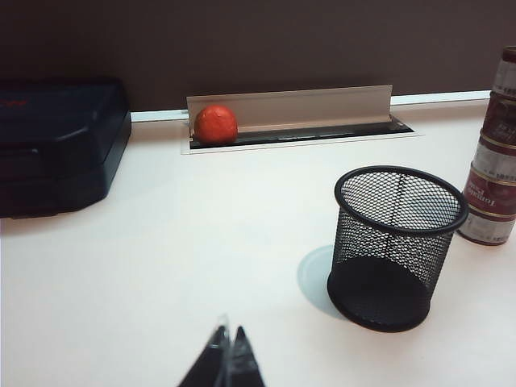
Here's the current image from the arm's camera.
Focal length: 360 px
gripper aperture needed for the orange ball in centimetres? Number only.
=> 7.1
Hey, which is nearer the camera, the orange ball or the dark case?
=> dark case
